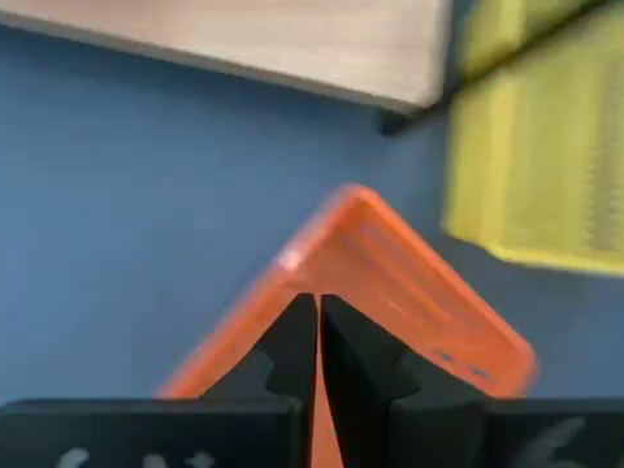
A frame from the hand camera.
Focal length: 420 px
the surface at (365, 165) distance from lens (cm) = 23.3
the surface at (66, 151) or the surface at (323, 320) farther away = surface at (66, 151)
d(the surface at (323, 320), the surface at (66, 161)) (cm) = 16.6
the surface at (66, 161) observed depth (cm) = 19.2
